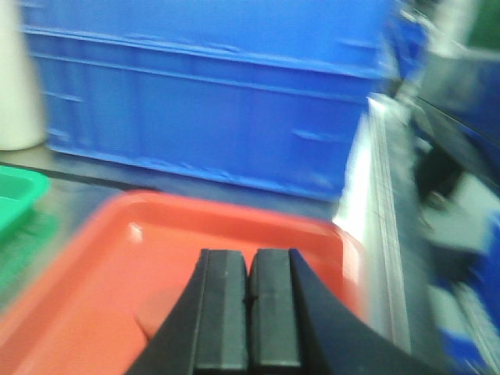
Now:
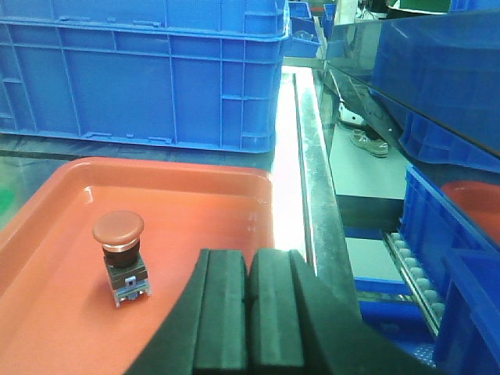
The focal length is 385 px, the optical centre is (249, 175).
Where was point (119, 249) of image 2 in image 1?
hidden
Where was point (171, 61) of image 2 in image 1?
[245, 91]
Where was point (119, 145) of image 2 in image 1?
[175, 176]
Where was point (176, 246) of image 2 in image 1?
hidden
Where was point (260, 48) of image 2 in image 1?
[350, 83]
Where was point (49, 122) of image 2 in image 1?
[107, 144]
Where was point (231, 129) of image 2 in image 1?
[303, 170]
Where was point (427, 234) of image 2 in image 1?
out of view
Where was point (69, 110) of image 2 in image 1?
[129, 134]
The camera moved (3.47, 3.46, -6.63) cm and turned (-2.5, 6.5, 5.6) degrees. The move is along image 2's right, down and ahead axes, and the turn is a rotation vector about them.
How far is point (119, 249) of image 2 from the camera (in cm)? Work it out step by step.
Same point in image 1: hidden, so can't triangulate
Depth by eye ≈ 29.7 cm
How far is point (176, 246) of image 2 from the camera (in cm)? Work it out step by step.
Same point in image 1: hidden, so can't triangulate
Depth by eye ≈ 38.8 cm
